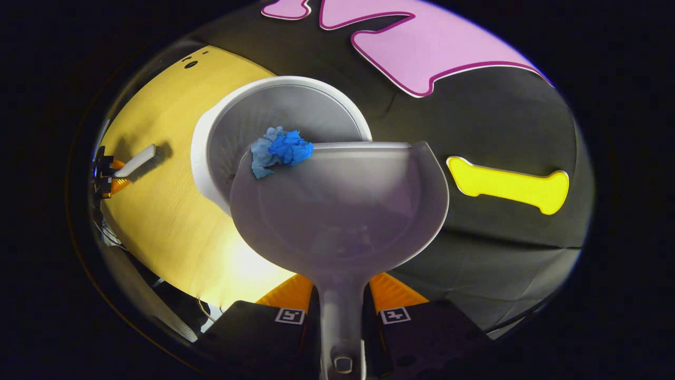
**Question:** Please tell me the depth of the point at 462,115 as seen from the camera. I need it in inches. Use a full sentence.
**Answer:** From the viewpoint of this photo, the point at 462,115 is 6.8 in away.

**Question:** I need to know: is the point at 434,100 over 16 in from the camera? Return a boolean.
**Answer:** False

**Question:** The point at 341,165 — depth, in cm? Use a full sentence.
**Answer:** In this image, the depth of the point at 341,165 is roughly 18.4 cm.

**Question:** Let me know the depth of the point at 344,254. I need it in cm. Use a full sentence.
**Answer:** From where the picture was taken, the point at 344,254 is about 15.0 cm away.

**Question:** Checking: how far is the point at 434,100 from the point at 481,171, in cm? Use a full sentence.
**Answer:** distance from the point at 434,100 to the point at 481,171 is roughly 17.8 cm

